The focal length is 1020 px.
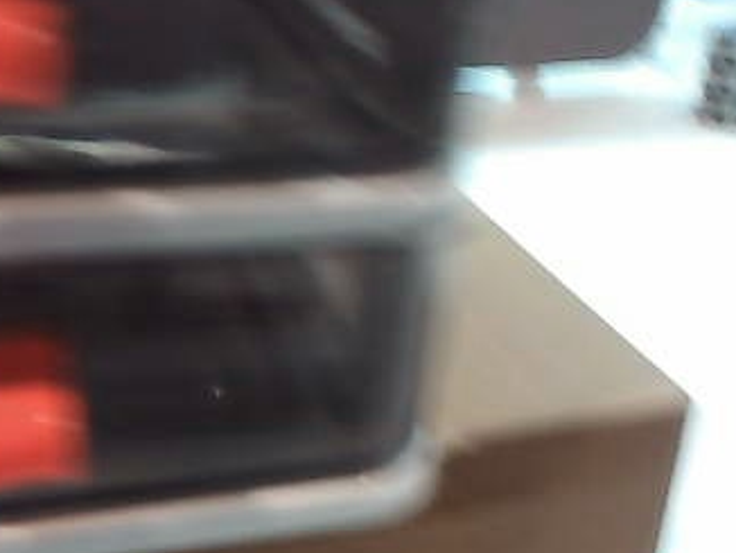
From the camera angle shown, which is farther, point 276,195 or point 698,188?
point 698,188

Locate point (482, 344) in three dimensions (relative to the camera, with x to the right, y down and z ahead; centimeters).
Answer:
(2.4, 1.5, 22.0)

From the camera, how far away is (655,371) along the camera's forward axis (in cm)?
21.0

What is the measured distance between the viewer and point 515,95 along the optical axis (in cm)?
84.7

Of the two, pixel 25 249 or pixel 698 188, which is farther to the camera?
pixel 698 188

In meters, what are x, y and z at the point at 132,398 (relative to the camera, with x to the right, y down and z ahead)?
(-0.036, 0.018, 0.153)

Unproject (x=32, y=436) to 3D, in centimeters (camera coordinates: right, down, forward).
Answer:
(-4.7, 2.2, 14.2)

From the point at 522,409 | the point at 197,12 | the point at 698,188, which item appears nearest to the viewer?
the point at 197,12

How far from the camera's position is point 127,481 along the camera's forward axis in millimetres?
158

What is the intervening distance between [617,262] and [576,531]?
34.5 cm

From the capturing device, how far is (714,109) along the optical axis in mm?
782

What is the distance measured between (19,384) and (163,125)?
4.2 cm

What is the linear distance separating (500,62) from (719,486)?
1.459 feet

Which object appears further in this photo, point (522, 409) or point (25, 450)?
point (522, 409)

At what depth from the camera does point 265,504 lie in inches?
6.38

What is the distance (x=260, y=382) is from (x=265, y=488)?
1.9 cm

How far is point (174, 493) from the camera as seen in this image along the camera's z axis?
0.161 meters

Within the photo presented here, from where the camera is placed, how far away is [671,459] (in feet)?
0.672

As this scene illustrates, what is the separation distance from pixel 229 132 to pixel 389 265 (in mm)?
31

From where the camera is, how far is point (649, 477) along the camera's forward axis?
205 millimetres

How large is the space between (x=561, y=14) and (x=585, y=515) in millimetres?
580

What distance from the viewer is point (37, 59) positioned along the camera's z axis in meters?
0.128

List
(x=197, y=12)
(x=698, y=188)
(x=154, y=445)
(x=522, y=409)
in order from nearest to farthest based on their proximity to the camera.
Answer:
(x=197, y=12) < (x=154, y=445) < (x=522, y=409) < (x=698, y=188)
